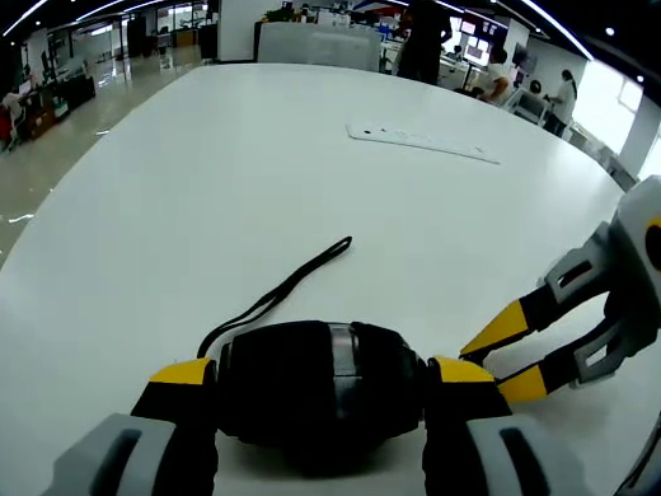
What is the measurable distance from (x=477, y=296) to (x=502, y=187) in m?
0.249

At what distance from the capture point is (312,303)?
19.7cm

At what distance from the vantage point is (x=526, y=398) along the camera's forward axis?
107mm

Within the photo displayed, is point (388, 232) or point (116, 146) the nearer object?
point (388, 232)

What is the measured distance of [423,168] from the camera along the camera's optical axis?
13.97 inches

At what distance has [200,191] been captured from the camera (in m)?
0.269

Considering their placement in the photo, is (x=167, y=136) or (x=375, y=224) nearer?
(x=375, y=224)

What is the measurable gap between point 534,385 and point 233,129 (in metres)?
0.467

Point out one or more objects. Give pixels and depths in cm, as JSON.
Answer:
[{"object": "black tape measure case", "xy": [318, 388], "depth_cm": 8.0}]

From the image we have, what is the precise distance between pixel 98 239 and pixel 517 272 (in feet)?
1.466

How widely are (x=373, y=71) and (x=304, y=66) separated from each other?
11.87 inches

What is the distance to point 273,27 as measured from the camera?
2.577 ft

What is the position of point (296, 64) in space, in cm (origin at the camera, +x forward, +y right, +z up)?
(80.2, -11.8, 65.4)

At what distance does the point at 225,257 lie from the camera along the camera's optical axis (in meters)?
0.215

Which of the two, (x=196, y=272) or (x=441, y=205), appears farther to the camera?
(x=441, y=205)

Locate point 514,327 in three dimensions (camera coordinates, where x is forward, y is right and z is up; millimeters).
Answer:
(132, 112, -48)

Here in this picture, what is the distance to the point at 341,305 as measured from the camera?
0.651 ft

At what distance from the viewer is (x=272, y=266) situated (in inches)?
8.47
